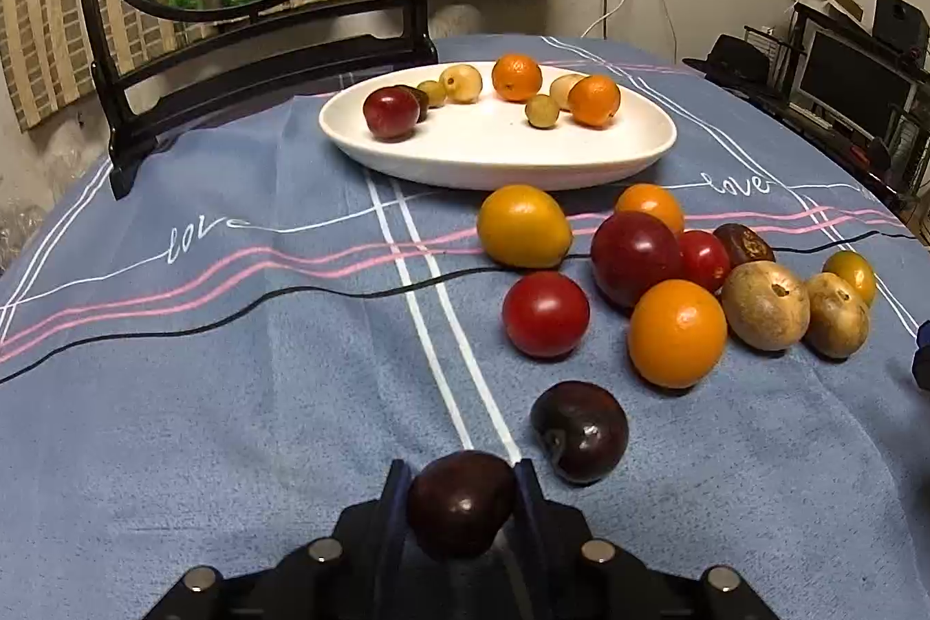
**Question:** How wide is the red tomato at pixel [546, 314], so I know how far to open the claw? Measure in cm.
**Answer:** Approx. 3.2 centimeters.

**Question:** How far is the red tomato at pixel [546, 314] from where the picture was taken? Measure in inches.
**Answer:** Approx. 5.6 inches.

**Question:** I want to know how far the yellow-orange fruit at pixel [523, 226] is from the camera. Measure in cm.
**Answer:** Approx. 16.6 centimeters.

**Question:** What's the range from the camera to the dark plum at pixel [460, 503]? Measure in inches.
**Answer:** Approx. 4.0 inches.

